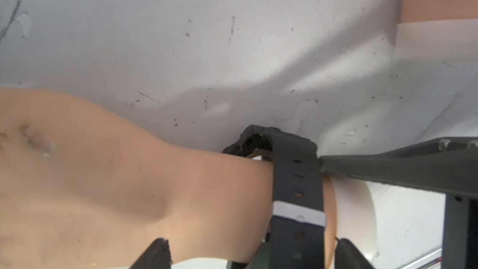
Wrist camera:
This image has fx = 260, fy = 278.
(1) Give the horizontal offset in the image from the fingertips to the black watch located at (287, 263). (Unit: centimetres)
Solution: 1.1 cm right or so.
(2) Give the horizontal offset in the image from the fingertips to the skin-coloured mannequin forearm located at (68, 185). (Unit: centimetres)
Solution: 7.5 cm left or so.
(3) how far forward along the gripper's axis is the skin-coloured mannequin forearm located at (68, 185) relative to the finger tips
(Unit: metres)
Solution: 0.017 m more.
